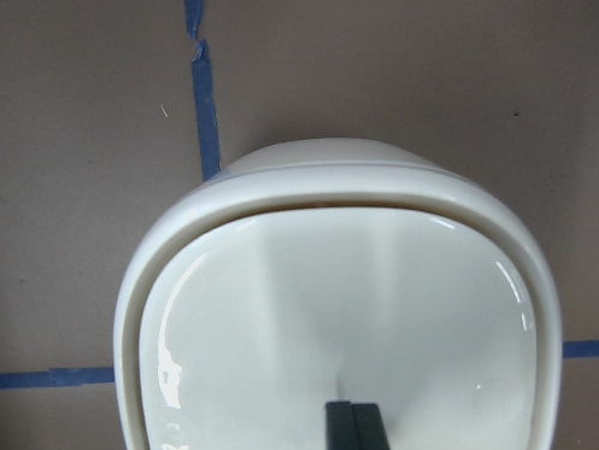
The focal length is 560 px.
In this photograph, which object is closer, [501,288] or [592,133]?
[501,288]

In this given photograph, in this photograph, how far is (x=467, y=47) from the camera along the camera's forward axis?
0.875 ft

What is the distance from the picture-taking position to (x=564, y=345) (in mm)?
305

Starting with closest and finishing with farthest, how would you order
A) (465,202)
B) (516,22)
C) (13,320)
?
1. (465,202)
2. (516,22)
3. (13,320)

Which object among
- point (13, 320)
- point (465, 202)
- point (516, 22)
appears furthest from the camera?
point (13, 320)

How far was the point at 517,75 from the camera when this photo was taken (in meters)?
0.27

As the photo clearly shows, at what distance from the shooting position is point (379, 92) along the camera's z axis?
10.73 inches

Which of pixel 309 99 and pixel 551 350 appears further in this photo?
pixel 309 99

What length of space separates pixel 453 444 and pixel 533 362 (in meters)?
0.03

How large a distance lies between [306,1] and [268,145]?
0.226 ft

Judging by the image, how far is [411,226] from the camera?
0.15m

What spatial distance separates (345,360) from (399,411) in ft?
0.08

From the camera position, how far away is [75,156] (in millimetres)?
282

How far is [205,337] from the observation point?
159 mm

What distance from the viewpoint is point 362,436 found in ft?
0.44

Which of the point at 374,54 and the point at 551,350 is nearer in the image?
the point at 551,350

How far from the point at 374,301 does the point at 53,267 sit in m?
0.21

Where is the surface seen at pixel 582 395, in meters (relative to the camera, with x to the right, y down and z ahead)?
(0.160, 0.096, 0.312)

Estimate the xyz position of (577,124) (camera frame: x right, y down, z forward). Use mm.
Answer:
(137, -49, 275)

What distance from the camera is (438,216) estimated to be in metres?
0.15

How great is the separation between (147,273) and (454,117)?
180 millimetres

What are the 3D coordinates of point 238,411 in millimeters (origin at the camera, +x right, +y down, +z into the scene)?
(-18, 55, 164)

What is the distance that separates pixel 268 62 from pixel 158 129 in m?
0.06
